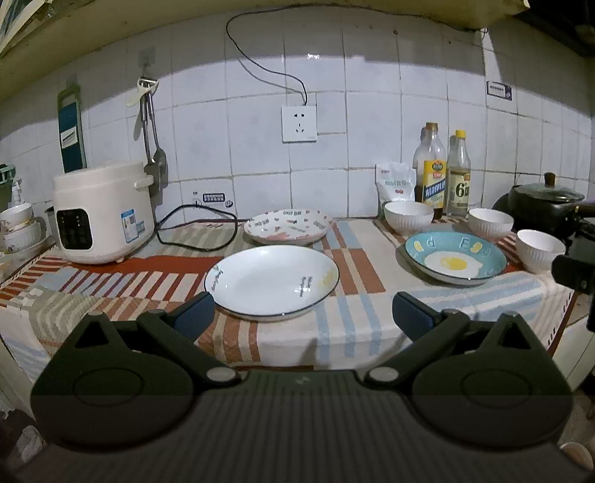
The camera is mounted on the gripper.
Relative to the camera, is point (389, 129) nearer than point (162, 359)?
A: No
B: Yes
A
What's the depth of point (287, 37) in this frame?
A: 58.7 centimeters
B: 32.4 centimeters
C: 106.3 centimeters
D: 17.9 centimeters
A
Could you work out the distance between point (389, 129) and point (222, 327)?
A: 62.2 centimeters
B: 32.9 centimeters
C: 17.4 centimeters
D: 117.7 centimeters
A
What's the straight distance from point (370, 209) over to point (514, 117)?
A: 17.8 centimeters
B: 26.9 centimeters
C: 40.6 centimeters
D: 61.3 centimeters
D
